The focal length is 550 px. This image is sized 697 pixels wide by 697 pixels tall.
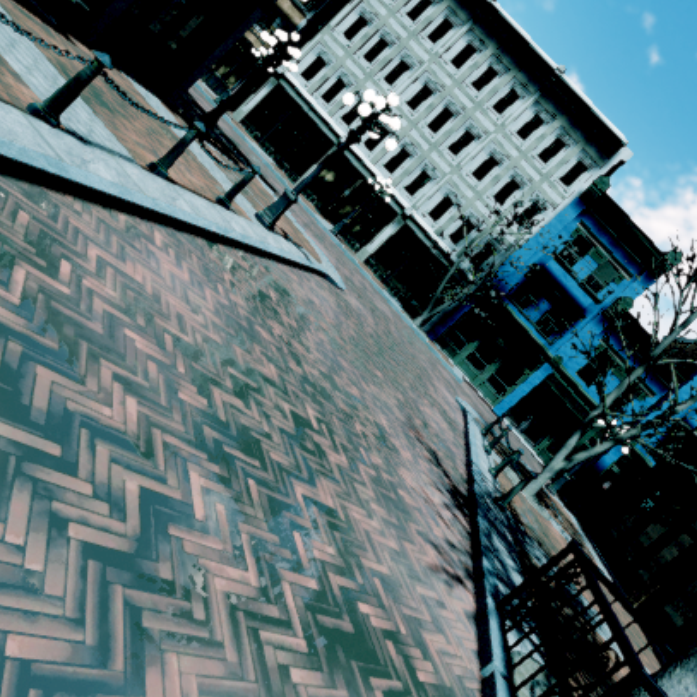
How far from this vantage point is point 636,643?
1076cm

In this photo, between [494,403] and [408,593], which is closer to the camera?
[408,593]

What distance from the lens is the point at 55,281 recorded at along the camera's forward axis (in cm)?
375

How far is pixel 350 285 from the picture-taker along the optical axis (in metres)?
17.4

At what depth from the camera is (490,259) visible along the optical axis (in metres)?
27.2

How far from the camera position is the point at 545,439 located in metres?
27.4

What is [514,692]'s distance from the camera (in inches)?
163

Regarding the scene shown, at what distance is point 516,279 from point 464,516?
20.9 m

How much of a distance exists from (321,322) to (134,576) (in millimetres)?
7180

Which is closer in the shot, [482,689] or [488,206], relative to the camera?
[482,689]

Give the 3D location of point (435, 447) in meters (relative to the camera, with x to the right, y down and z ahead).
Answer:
(1.57, 1.73, 9.60)

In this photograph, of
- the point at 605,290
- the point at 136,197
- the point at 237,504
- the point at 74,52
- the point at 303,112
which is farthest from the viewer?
the point at 303,112

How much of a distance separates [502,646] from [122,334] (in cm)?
408

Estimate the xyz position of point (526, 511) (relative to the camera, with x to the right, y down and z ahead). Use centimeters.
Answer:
(392, 354, 1178)

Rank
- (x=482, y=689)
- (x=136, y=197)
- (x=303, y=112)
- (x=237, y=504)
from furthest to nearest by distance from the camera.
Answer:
(x=303, y=112) > (x=136, y=197) > (x=482, y=689) > (x=237, y=504)

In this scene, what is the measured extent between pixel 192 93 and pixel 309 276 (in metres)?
14.0

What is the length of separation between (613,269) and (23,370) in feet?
90.2

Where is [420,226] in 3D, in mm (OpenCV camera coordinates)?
(3758, -6230, 27491)

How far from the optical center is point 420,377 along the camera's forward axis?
1475 centimetres

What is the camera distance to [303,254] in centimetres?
1287

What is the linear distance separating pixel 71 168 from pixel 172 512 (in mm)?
3462

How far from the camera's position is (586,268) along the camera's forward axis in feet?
85.0

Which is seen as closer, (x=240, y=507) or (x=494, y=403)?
(x=240, y=507)
